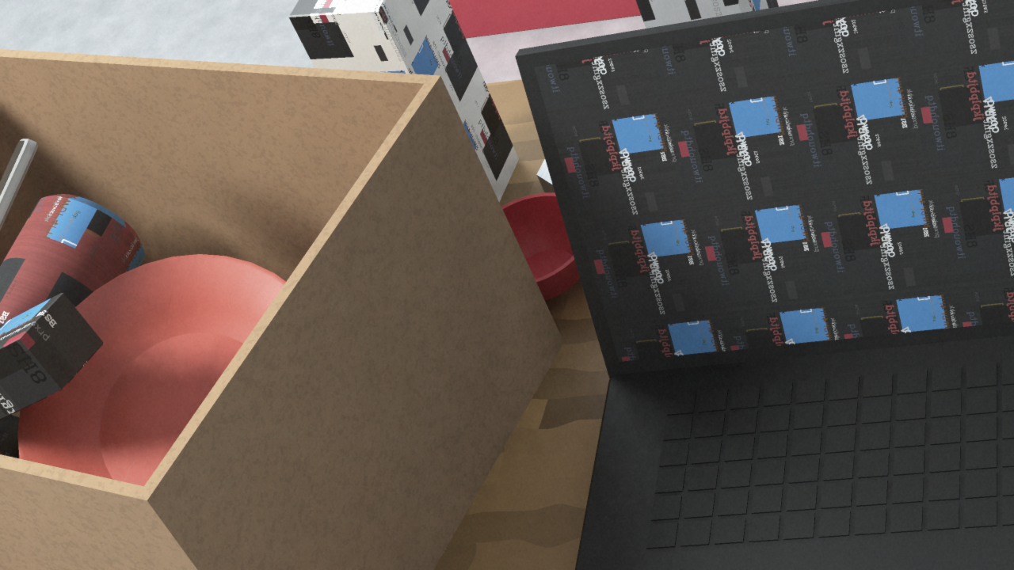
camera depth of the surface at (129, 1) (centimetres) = 347
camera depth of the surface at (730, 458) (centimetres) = 108
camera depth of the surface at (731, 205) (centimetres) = 108
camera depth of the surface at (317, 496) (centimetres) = 101
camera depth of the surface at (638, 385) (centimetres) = 114
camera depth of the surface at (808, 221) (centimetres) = 107
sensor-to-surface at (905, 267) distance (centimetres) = 107
